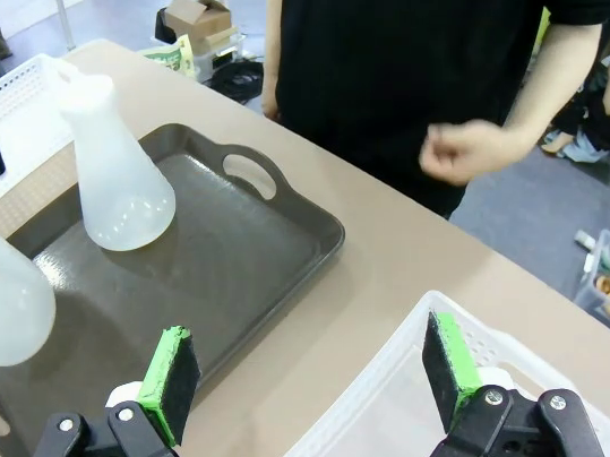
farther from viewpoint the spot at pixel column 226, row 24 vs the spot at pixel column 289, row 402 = The spot at pixel column 226, row 24
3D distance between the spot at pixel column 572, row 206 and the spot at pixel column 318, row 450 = 1860 millimetres
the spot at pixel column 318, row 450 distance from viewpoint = 287 millimetres
